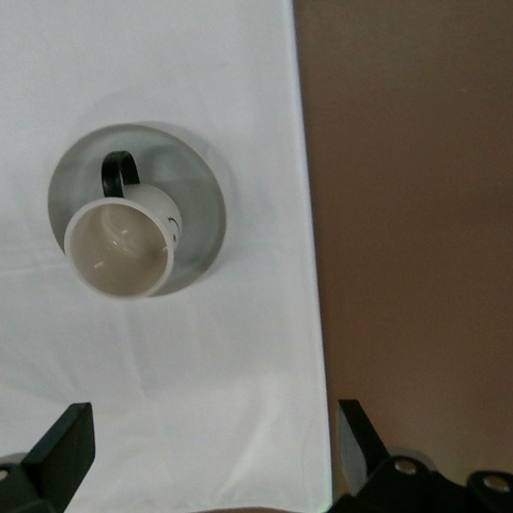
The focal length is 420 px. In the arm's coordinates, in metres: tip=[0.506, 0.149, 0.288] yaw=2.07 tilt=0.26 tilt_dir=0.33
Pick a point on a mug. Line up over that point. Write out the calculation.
Mug: at (123, 237)
Spot straight below the gripper: (241, 213)
Offset right in the picture: about -0.128 m
Offset up in the picture: about -0.025 m
Picture right, in the arm's axes = (cos(yaw), sin(yaw)) = (cos(2.07), sin(2.07)) = (-0.479, 0.878)
Picture up, in the arm's axes = (-sin(yaw), cos(yaw)) = (-0.878, -0.479)
Move = offset right * picture right + offset up * picture up = -0.128 * (-0.479, 0.878) + (-0.025) * (-0.878, -0.479) = (0.083, -0.100) m
Target = tip + move = (0.506, 0.149) + (0.083, -0.100) = (0.589, 0.049) m
Distance to move = sqrt(0.083^2 + (-0.100)^2) = 0.130 m
Lined up to begin with (within 0.02 m)? 0.130 >= 0.02, so no
